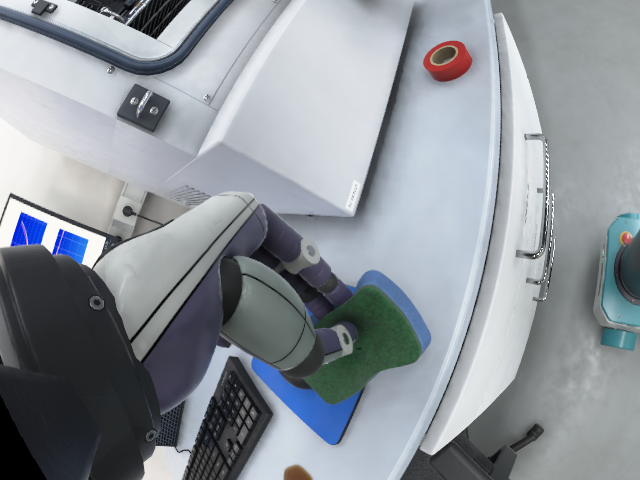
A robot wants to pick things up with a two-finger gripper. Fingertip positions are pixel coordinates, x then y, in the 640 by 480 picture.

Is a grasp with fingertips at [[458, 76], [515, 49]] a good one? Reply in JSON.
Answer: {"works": false, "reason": "finger_hits_object"}

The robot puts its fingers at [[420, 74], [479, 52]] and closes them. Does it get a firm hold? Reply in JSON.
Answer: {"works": true}

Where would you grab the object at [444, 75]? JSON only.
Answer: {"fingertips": [[423, 77], [476, 49]]}

